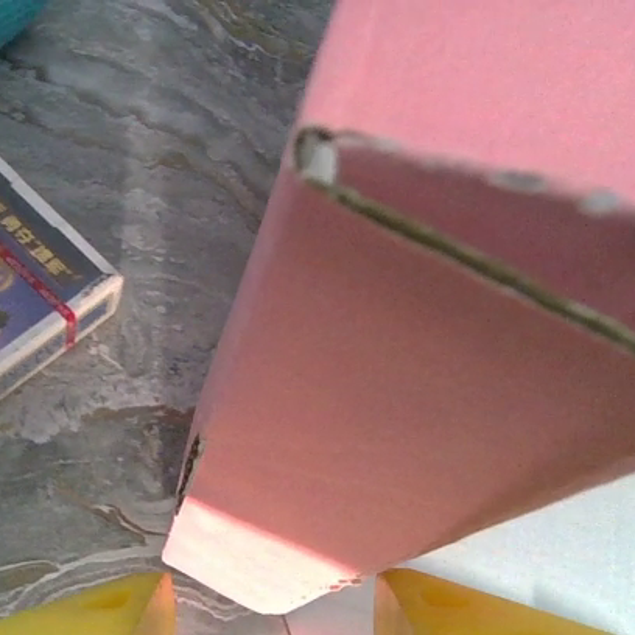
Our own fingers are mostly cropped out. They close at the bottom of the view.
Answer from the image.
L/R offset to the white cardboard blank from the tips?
right: 0.117 meters
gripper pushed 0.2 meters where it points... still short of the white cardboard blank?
no
